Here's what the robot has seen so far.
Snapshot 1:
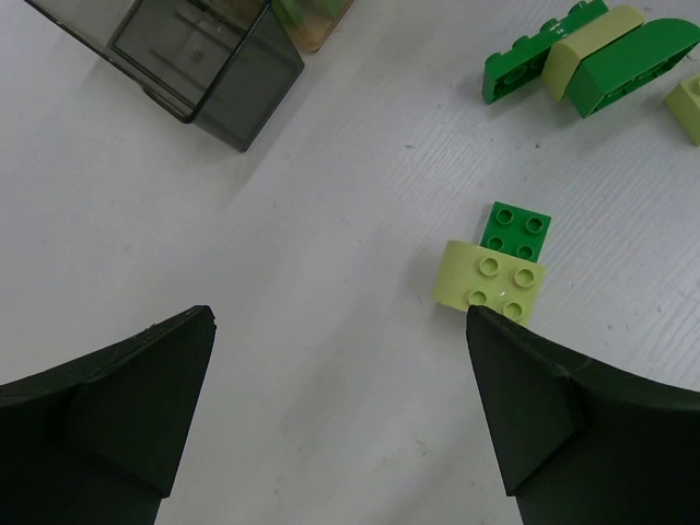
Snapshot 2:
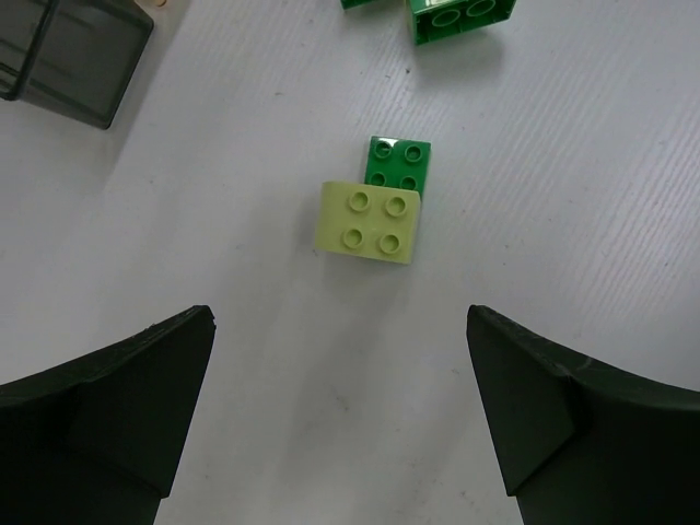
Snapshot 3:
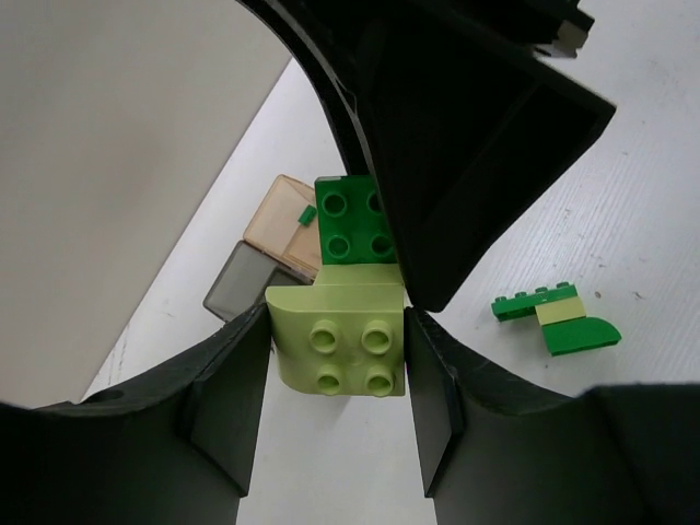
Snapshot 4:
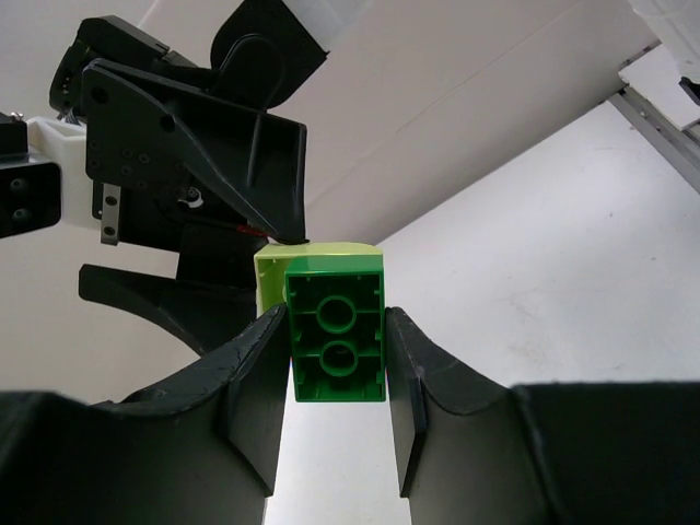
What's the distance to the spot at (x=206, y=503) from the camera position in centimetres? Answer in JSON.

{"value_cm": 7.1}

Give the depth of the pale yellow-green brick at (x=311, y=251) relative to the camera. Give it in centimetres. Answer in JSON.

{"value_cm": 15.3}

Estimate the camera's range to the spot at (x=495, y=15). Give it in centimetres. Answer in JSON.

{"value_cm": 63.2}

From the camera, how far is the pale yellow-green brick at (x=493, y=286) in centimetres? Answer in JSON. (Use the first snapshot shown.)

{"value_cm": 19.5}

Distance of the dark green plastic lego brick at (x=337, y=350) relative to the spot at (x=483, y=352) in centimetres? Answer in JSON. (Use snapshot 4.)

{"value_cm": 45.3}

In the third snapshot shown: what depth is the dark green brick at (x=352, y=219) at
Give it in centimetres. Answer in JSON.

{"value_cm": 15.7}

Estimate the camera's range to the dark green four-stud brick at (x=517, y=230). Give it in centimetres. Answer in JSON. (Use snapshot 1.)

{"value_cm": 23.1}

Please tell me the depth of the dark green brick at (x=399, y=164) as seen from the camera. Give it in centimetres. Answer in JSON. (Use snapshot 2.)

{"value_cm": 22.0}

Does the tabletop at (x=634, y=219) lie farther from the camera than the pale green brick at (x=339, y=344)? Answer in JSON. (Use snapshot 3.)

{"value": true}

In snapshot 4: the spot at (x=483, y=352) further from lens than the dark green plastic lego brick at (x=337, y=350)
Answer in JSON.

{"value": true}

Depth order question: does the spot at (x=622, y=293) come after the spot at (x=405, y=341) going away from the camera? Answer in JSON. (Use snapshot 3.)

{"value": true}

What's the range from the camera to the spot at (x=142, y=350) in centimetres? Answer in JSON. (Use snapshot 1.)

{"value_cm": 10.4}

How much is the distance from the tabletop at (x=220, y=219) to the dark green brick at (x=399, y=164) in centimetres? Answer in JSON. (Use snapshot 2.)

{"value_cm": 10.7}

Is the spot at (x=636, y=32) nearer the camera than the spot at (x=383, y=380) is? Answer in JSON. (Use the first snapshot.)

{"value": true}

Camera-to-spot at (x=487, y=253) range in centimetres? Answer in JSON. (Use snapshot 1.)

{"value_cm": 19.7}

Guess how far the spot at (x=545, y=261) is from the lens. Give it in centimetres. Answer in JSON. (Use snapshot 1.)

{"value_cm": 23.6}

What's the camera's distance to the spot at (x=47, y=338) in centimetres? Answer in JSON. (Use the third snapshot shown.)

{"value_cm": 51.1}

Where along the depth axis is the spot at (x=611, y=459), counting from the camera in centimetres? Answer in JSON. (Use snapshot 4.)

{"value_cm": 3.0}

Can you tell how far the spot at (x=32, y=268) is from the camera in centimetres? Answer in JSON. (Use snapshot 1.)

{"value_cm": 32.2}

